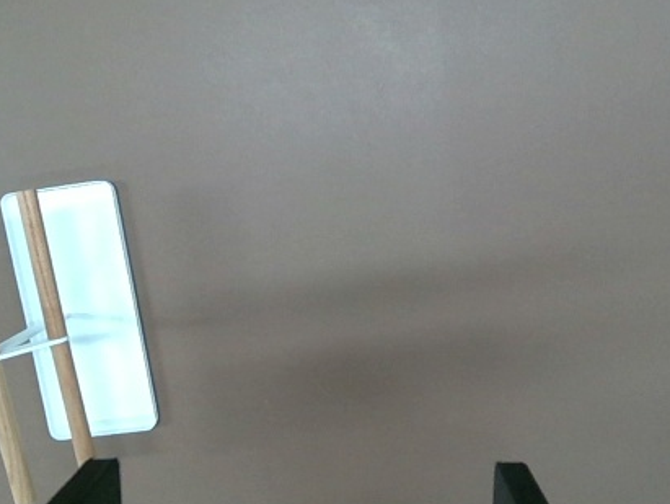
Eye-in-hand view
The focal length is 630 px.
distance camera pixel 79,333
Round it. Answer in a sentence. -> It's roughly 55 centimeters from the lens.
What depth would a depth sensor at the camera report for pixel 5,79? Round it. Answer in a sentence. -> It's roughly 52 centimeters from the lens.
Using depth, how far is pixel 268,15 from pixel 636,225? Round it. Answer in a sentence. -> It's about 34 centimeters.
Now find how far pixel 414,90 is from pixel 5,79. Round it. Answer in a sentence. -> My estimate is 33 centimeters.
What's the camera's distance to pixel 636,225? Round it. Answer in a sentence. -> It's roughly 51 centimeters from the lens.
